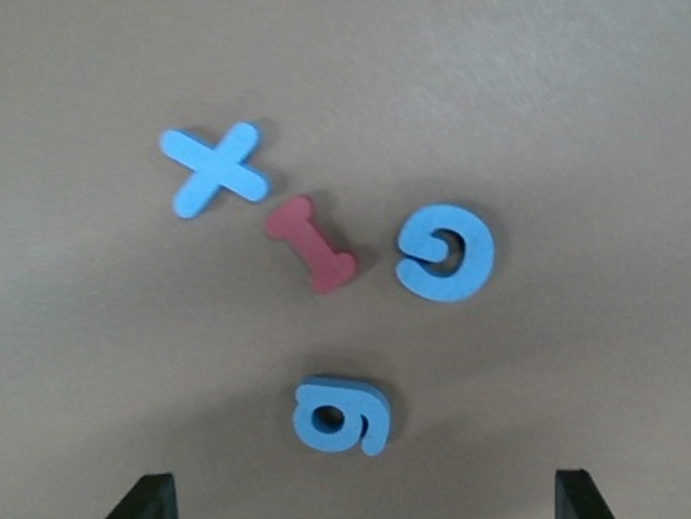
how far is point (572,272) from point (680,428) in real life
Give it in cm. 7 cm
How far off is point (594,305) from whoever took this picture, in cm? 21 cm
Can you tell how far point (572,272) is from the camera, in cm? 21 cm
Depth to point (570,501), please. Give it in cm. 13 cm
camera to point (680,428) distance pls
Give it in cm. 21 cm
